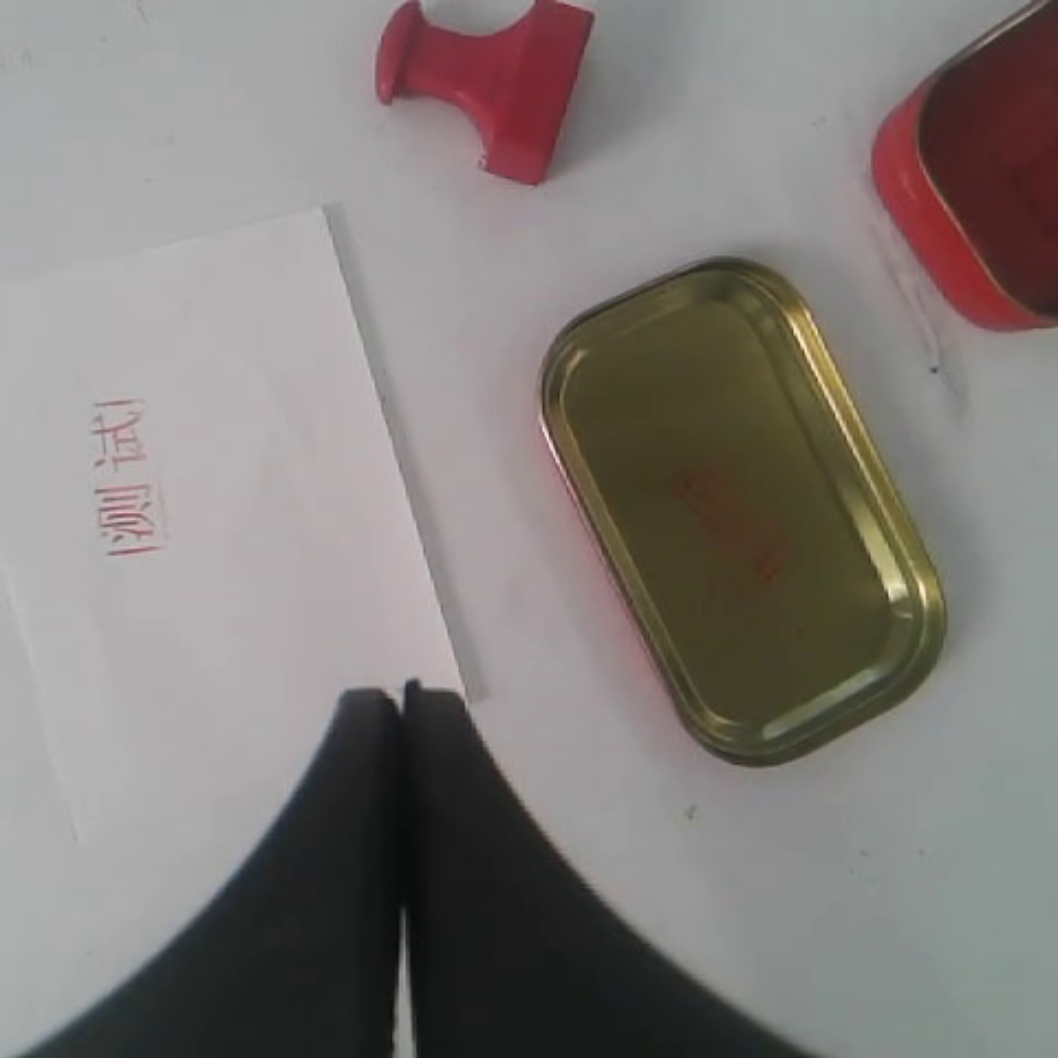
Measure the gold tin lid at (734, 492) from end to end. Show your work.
True size ≈ 13.5 cm
Endpoints: (637, 291), (849, 727)
Apparent size = √((849 − 637)² + (727 − 291)²) = 485 px
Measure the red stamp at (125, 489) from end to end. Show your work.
True size ≈ 4.0 cm
Endpoints: (114, 402), (134, 555)
Apparent size = √((134 − 114)² + (555 − 402)²) = 154 px
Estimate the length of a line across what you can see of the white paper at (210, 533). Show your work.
True size ≈ 10.5 cm
Endpoints: (12, 590), (402, 480)
Apparent size = √((402 − 12)² + (590 − 480)²) = 405 px
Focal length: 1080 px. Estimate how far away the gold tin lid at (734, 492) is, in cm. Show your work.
Distance from the camera = focal length × true size ÷ apparent size = 1080 × 13.5 ÷ 485 = 30.1 cm
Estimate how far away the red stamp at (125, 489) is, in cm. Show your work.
Distance from the camera = focal length × true size ÷ apparent size = 1080 × 4.0 ÷ 154 = 28.1 cm
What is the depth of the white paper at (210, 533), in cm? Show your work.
Distance from the camera = focal length × true size ÷ apparent size = 1080 × 10.5 ÷ 405 = 28.0 cm
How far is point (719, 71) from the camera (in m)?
0.32
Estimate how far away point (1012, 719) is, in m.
0.32
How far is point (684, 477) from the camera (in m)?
0.31
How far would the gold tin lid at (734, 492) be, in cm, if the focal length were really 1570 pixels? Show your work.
Distance from the camera = focal length × true size ÷ apparent size = 1570 × 13.5 ÷ 485 = 43.7 cm
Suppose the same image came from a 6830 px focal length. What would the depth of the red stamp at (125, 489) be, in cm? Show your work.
Distance from the camera = focal length × true size ÷ apparent size = 6830 × 4.0 ÷ 154 = 177.4 cm
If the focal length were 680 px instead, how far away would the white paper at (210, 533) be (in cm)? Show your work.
Distance from the camera = focal length × true size ÷ apparent size = 680 × 10.5 ÷ 405 = 17.6 cm
